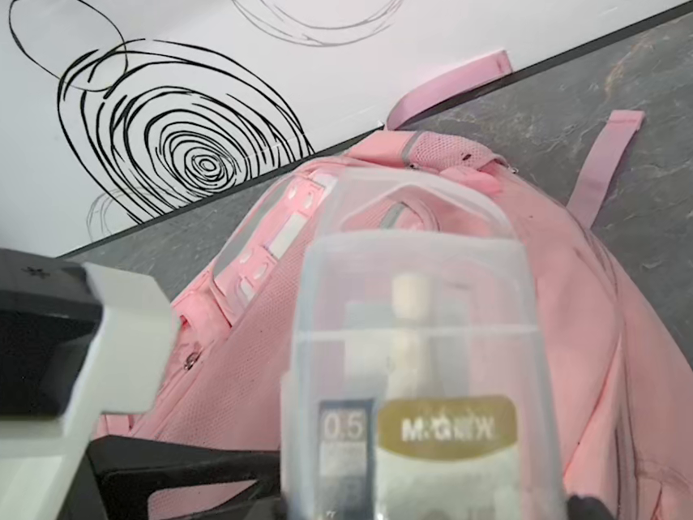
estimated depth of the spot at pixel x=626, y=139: 38.5 cm
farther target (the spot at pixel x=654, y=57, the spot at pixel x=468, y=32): the spot at pixel x=468, y=32
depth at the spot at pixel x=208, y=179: 74.5 cm
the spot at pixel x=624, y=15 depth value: 46.6 cm
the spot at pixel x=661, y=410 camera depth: 23.3 cm
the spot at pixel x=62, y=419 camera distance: 14.9 cm
